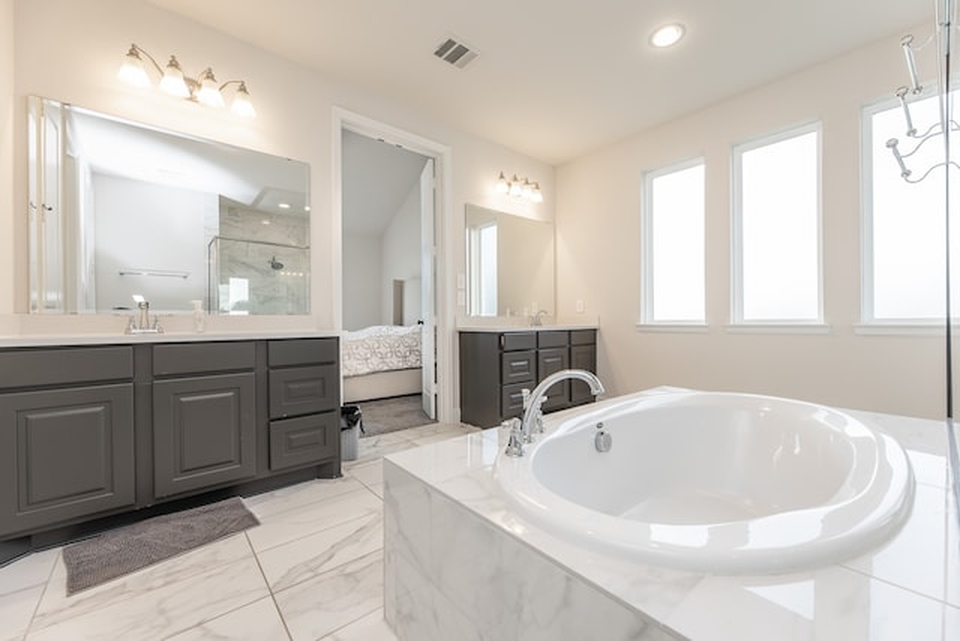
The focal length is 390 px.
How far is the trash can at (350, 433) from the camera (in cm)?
244.9
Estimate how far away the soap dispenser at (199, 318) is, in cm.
208.4
